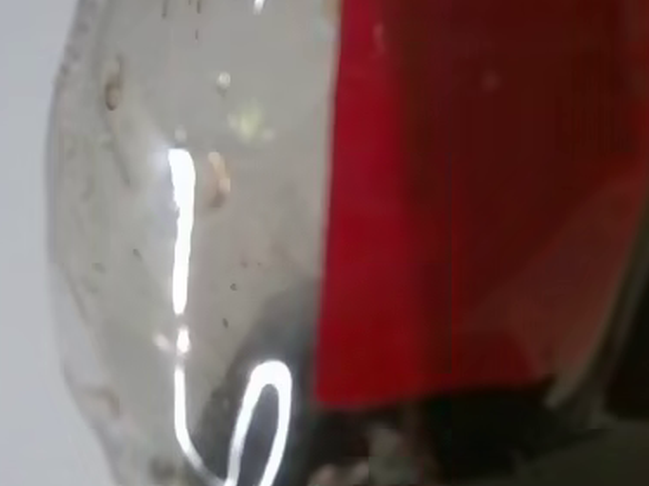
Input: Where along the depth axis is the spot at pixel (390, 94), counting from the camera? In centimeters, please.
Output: The depth is 13.2 centimeters.
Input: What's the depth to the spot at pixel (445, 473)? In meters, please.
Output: Roughly 0.066 meters.
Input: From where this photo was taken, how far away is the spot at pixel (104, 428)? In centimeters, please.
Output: Close to 19.1 centimeters.
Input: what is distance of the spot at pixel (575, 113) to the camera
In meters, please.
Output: Looks like 0.138 meters.
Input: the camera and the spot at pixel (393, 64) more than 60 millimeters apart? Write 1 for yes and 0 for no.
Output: 1
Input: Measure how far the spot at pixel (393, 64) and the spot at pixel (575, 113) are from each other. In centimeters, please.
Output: Roughly 3.9 centimeters in a straight line.
